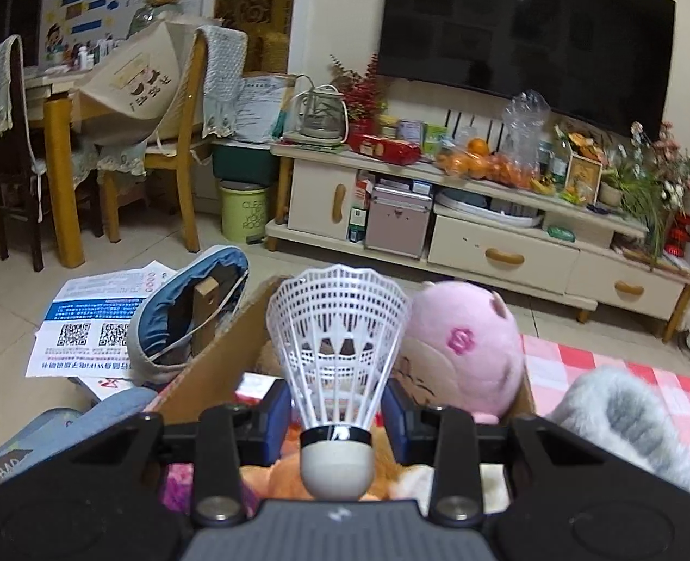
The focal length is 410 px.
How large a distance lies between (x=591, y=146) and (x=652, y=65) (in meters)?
0.44

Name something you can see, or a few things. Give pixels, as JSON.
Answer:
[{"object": "white mesh-skirted shuttlecock", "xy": [337, 349]}]

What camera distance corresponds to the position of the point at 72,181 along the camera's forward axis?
114.3 cm

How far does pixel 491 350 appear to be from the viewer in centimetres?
21.8

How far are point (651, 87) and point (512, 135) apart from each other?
0.66 m

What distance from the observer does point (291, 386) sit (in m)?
0.12

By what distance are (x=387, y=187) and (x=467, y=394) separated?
1.11 metres

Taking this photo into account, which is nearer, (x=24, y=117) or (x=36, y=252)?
(x=24, y=117)

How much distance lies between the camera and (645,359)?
1106 mm

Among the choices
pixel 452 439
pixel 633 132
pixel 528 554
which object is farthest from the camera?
pixel 633 132

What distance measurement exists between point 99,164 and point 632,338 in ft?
6.85

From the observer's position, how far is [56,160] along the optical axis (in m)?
1.05

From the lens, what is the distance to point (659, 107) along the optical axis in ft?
3.50

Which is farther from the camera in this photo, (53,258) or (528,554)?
(53,258)

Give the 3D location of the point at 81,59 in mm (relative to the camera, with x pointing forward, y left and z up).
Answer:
(1040, 919, 788)

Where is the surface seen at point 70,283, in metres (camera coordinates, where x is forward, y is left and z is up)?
(0.581, 0.470, -0.001)

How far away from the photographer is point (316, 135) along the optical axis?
1.34 meters

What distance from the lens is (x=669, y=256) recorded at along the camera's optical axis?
1.19 m
